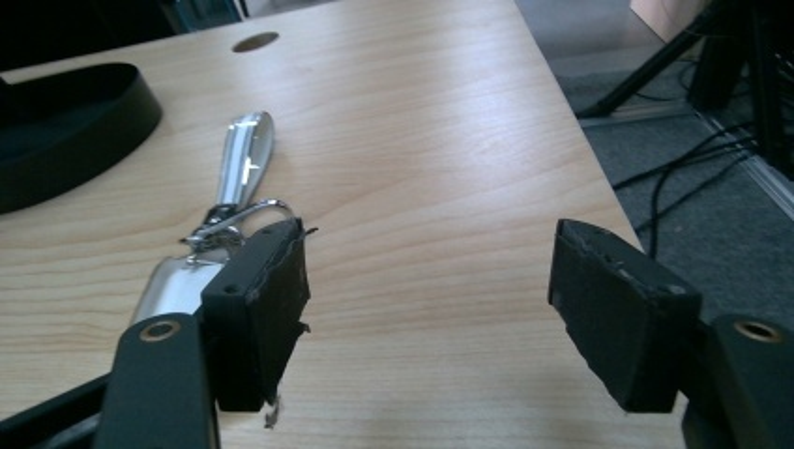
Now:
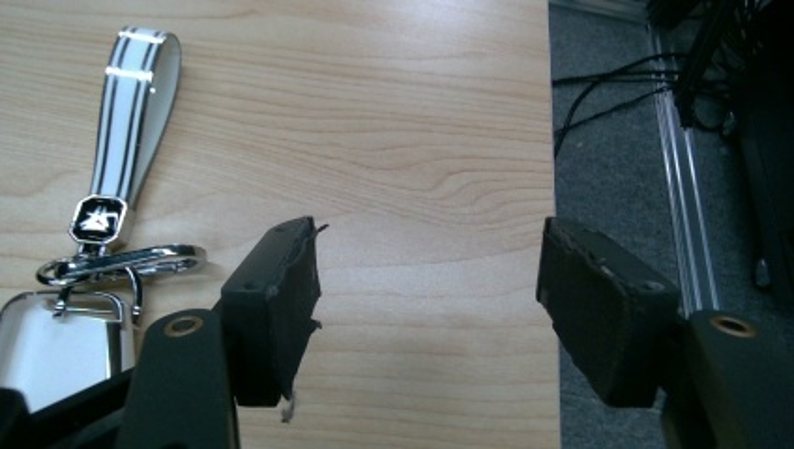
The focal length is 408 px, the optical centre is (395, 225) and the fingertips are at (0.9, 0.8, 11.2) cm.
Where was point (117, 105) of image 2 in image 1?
[235, 142]
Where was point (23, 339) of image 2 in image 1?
[167, 289]
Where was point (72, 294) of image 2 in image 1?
[201, 251]
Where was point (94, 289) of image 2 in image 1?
[216, 244]
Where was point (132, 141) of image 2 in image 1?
[243, 162]
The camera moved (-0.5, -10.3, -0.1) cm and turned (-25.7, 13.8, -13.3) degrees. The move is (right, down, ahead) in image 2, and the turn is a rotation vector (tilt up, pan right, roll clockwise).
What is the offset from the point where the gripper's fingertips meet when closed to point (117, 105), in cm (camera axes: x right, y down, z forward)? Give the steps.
In image 1: (235, 142)
Lens distortion: small
With the camera's turn undone = (235, 142) rotated by (25.7, -13.8, 13.3) degrees = (101, -191)
Parallax in y = -191 - 105 = -296 px
Pixels from centre = -191 - 225 = -416 px
Depth = (focal length × move down - pixels from centre × move ahead) / parallax = (408 × (-10.3) - (-416) × (-0.1)) / (-296) = (-4202.4 - 41.6) / (-296) = -4244 / (-296) = 14.3 cm
Right of the camera ≈ -9.9 cm
Down from the camera ≈ -4.3 cm
From the fingertips = (right, down, depth) - fingertips = (-9.9, -4.3, 14.3) - (0.9, 0.8, 11.2) = (-10.8, -5.1, 3.1) cm
Between the fingers? no
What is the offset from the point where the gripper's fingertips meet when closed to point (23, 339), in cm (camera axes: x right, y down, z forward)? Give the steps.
In image 1: (167, 289)
Lens distortion: small
With the camera's turn undone = (167, 289) rotated by (25.7, -13.8, 13.3) degrees = (3, 11)
Parallax in y = 11 - 339 = -328 px
Pixels from centre = 11 - 225 = -214 px
Depth = (focal length × move down - pixels from centre × move ahead) / parallax = (408 × (-10.3) - (-214) × (-0.1)) / (-328) = (-4202.4 - 21.4) / (-328) = -4223.8 / (-328) = 12.9 cm
Right of the camera = (x - centre x) × depth / focal length = (23 - 395) × 12.9 / 408 = -11.8 cm
Down from the camera = (y - centre y) × depth / focal length = (339 - 225) × 12.9 / 408 = 3.6 cm
From the fingertips = (right, down, depth) - fingertips = (-11.8, 3.6, 12.9) - (0.9, 0.8, 11.2) = (-12.7, 2.8, 1.7) cm
Between the fingers? no
